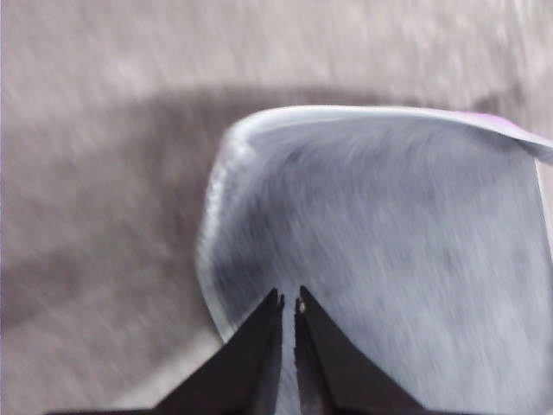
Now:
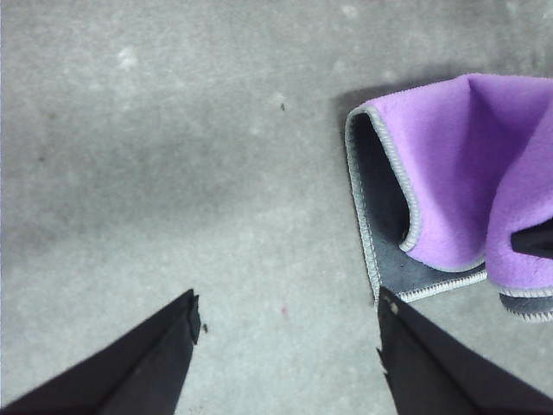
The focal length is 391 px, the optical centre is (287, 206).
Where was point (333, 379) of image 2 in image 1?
out of view
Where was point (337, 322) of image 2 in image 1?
out of view
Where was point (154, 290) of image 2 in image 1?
out of view
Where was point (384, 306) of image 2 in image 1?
on the gripper
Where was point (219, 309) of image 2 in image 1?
out of view
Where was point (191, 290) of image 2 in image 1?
on the gripper
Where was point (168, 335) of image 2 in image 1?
on the gripper
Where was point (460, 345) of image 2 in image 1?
on the gripper
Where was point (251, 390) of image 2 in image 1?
out of view
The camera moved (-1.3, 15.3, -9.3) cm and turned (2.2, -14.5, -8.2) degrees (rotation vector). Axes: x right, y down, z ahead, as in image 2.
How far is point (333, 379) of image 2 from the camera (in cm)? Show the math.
In image 1: out of view, so can't triangulate
Depth by eye ≈ 23.4 cm
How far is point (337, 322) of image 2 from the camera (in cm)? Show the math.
In image 1: out of view, so can't triangulate
Depth by eye ≈ 23.4 cm
